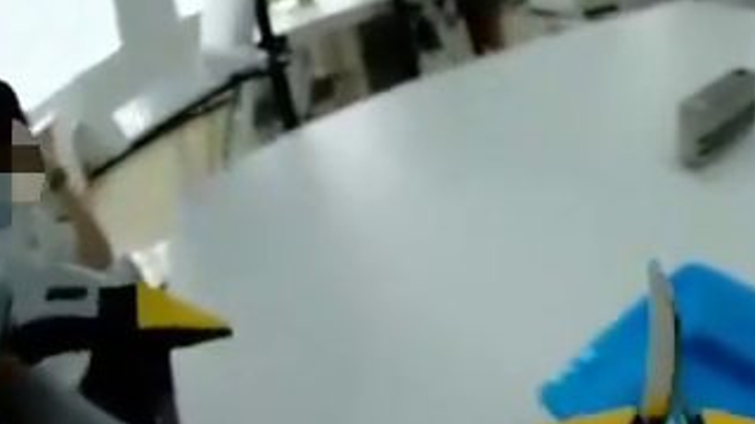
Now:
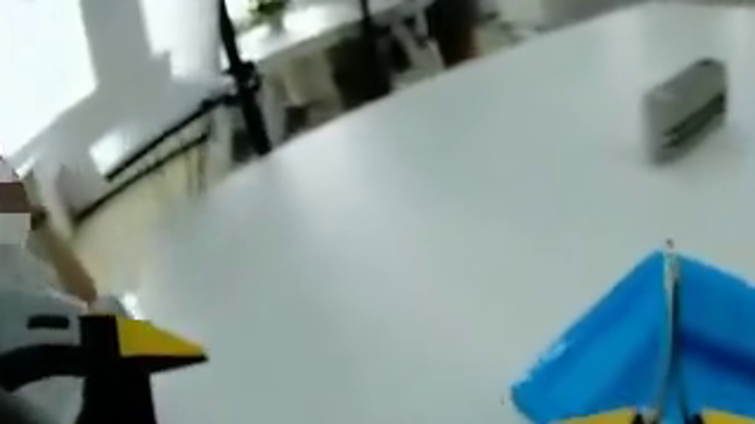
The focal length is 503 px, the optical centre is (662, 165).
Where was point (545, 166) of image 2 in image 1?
[576, 165]
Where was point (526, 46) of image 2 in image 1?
[558, 39]
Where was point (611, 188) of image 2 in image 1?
[640, 191]
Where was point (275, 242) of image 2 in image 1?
[302, 223]
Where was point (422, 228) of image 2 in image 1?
[451, 219]
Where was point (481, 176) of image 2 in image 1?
[512, 170]
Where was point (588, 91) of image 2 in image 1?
[620, 89]
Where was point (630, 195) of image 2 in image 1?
[659, 200]
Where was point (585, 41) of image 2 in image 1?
[618, 37]
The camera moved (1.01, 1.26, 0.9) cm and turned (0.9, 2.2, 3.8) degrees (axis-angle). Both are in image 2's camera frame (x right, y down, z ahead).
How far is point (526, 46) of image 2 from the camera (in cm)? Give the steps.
Match in image 1: (558, 39)
Lens distortion: small
With the camera's turn undone = (558, 39) rotated by (-0.9, -2.2, -3.8) degrees = (530, 54)
Disparity in y = 54 − 46 = 8 px, too small to triangulate
Depth ≈ 91.2 cm
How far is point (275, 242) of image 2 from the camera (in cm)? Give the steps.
Match in image 1: (302, 223)
Lens distortion: too large to triangulate
Depth ≈ 38.7 cm
